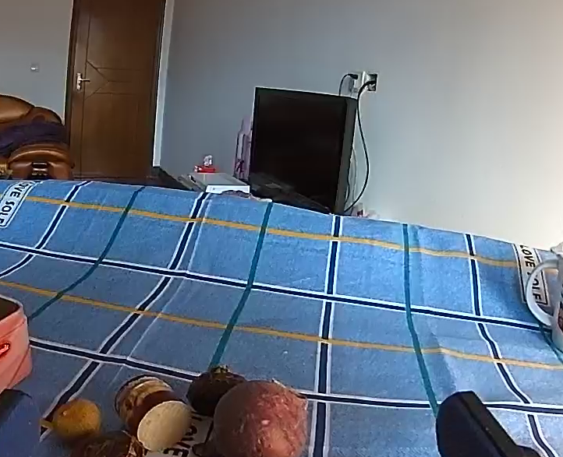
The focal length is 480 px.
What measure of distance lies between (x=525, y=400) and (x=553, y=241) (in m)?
1.022

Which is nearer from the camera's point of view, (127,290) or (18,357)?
(18,357)

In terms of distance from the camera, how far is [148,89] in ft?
14.304

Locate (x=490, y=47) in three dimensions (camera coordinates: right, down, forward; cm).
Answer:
(64.4, -55.3, 129.0)

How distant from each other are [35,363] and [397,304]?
327mm

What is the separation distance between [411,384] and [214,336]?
0.155m

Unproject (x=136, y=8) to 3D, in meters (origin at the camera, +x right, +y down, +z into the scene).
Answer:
(-1.320, -2.112, 4.053)

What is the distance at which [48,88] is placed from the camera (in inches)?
150.84

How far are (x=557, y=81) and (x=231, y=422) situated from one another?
4.206 ft

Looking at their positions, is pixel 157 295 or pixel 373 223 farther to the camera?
pixel 373 223

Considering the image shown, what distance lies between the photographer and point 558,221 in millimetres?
1139

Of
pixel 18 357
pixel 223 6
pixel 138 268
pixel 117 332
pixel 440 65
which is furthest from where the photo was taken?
pixel 223 6

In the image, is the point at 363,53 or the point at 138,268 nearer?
the point at 138,268

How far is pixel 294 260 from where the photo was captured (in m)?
0.485

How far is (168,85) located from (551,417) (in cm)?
446.6

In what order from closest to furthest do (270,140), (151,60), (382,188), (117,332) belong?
(117,332) → (382,188) → (270,140) → (151,60)

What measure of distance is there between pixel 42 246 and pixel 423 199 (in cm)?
135.3

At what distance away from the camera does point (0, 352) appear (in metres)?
0.246

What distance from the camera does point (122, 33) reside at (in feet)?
13.335

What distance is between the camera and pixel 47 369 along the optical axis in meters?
0.285

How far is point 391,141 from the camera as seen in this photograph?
1729 millimetres

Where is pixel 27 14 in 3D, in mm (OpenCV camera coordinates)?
(-2202, -1960, 3530)

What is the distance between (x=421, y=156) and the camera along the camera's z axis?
1.595 metres
